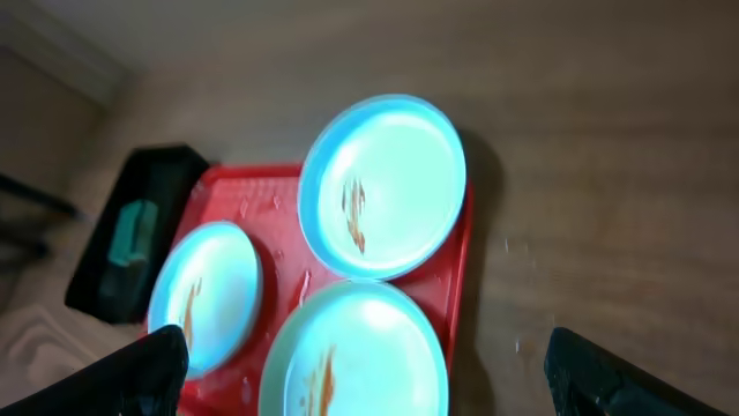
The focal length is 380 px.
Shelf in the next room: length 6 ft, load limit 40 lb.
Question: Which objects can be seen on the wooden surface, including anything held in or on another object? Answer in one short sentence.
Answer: There are stained plates on a red tray, and a black container with a green sponge in it.

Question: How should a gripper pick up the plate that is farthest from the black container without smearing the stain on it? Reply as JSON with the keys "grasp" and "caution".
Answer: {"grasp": "pinch the rim on the side away from the stain", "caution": "keep the plate level and grip gently, as it may be wet and slippery"}

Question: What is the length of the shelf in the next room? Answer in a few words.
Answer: 6 ft

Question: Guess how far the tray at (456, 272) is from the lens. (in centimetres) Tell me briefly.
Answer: Maybe 31.6 centimetres.

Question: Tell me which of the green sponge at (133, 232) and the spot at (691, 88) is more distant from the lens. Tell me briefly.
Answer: The green sponge at (133, 232) is farther.

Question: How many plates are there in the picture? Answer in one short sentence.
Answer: There are three plates.

